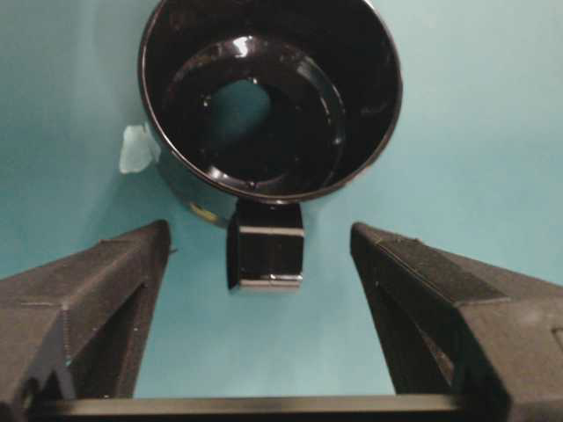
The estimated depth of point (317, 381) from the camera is eight inches.
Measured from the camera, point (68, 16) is eight inches away.
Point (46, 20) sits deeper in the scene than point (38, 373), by five inches.
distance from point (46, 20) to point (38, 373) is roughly six inches
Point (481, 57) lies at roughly nine inches from the camera.
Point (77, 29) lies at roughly eight inches from the camera.
